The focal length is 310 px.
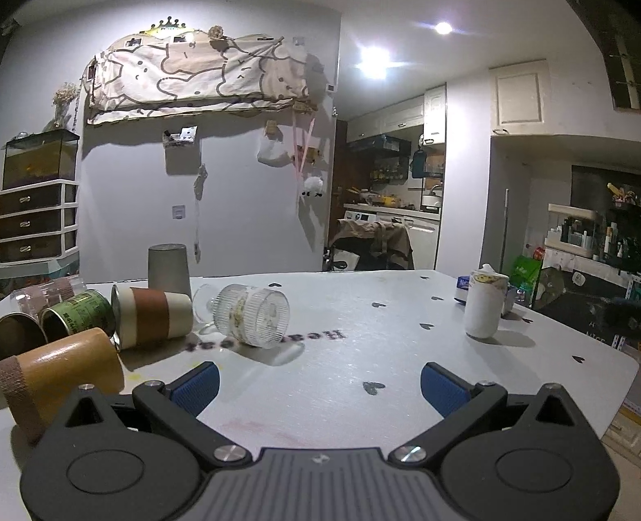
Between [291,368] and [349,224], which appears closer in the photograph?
[291,368]

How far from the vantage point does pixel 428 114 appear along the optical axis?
2192 millimetres

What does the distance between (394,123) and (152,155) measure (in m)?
2.315

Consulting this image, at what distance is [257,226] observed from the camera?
1306 millimetres

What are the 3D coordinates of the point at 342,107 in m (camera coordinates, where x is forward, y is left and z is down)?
(2.990, -0.234, -1.652)

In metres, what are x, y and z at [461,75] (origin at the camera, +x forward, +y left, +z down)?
(1.739, -0.998, -1.368)

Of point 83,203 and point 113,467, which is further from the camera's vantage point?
point 83,203

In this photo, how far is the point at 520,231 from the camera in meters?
1.880

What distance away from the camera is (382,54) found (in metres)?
1.688

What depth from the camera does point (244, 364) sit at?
0.331m

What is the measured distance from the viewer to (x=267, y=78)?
114.9 centimetres

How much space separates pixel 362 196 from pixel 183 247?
10.348 ft

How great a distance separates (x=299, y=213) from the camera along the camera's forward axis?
4.475 feet

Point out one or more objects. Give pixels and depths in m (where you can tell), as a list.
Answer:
- tipped brown-banded cup [153, 316]: 0.325 m
- ribbed glass cup [251, 313]
- white table [361, 342]: 0.407 m

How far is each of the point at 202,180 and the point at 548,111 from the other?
181.4 centimetres

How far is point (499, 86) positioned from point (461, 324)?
1815 mm

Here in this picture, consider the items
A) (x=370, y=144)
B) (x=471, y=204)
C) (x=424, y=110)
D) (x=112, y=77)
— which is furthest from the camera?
(x=370, y=144)

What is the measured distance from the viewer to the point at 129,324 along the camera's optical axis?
29.8 cm
